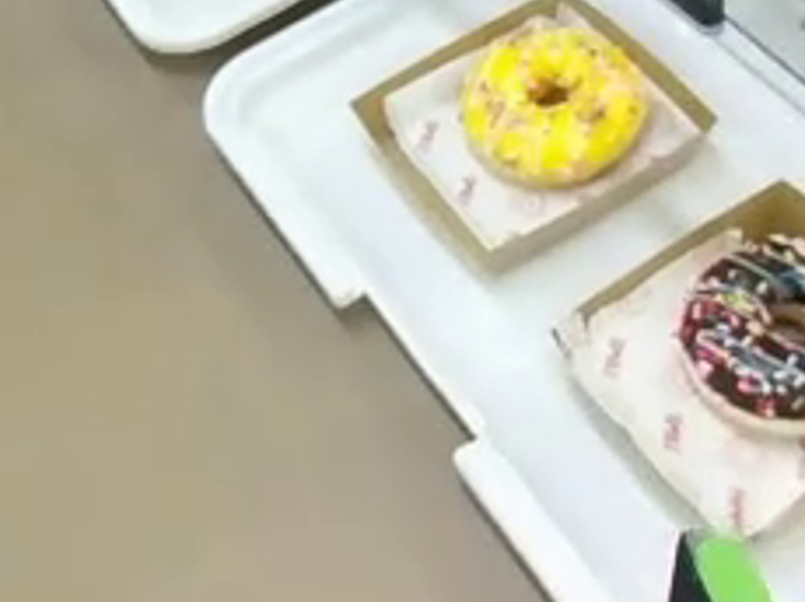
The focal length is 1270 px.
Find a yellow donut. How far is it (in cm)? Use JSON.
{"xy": [554, 99], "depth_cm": 65.8}
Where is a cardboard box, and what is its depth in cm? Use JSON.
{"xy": [677, 110], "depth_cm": 62.7}
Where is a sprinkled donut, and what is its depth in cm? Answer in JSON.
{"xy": [789, 330], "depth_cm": 51.2}
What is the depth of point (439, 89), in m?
0.676
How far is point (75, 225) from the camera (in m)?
0.699
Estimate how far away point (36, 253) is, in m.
0.694
